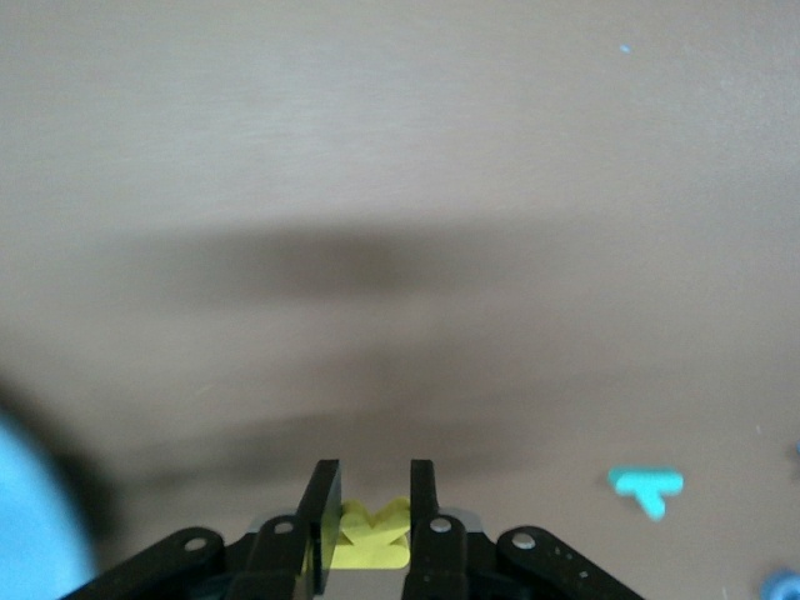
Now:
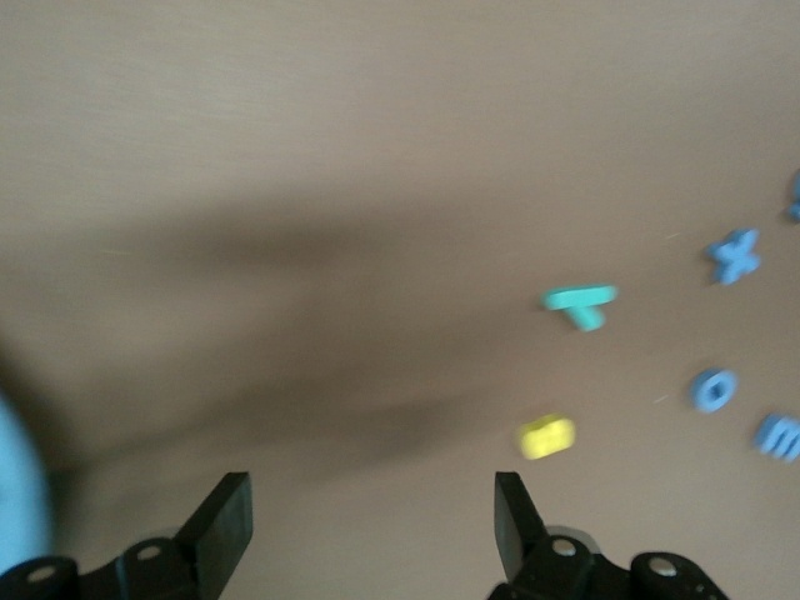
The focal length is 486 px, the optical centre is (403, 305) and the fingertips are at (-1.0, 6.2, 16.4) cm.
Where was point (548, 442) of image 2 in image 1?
out of view
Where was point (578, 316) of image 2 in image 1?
[642, 506]
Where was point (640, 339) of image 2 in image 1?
[707, 533]
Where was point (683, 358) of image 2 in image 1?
[755, 556]
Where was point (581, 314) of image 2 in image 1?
[647, 504]
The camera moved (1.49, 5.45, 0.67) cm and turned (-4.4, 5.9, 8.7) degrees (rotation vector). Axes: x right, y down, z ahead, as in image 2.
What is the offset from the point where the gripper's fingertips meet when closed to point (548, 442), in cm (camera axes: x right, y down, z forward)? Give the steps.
Same point in image 1: out of view, so can't triangulate
Depth by eye ≈ 25.5 cm
Right of the camera = (x - centre x) * depth / focal length = (548 - 403) * 25.5 / 486 = 7.6 cm
Down from the camera = (y - centre y) * depth / focal length = (442 - 305) * 25.5 / 486 = 7.2 cm
Offset = (right, down, depth) - fingertips = (7.6, 7.2, 25.5) - (-1.0, 6.2, 16.4) = (8.6, 1.0, 9.1) cm
Would closing now pinch that exact spot? no
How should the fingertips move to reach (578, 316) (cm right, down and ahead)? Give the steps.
Same point in image 1: (642, 506)
Lens distortion: small
With the camera's turn undone = (642, 506) rotated by (4.4, -5.9, -8.7) degrees = (600, 424)
Disparity in y = 424 - 316 = 108 px
Pixels from centre = 424 - 305 = 119 px
Depth = (focal length * move down - pixels from centre * move ahead) / disparity = (486 * 5.45 - 119 * 0.67) / 108 = (2648.7 - 79.73) / 108 = 2568.97 / 108 = 23.8 cm
Right of the camera = (x - centre x) * depth / focal length = (578 - 403) * 23.8 / 486 = 8.6 cm
Down from the camera = (y - centre y) * depth / focal length = (316 - 305) * 23.8 / 486 = 0.5 cm
Offset = (right, down, depth) - fingertips = (8.6, 0.5, 23.8) - (-1.0, 6.2, 16.4) = (9.6, -5.7, 7.4) cm
Would closing now pinch that exact spot? no
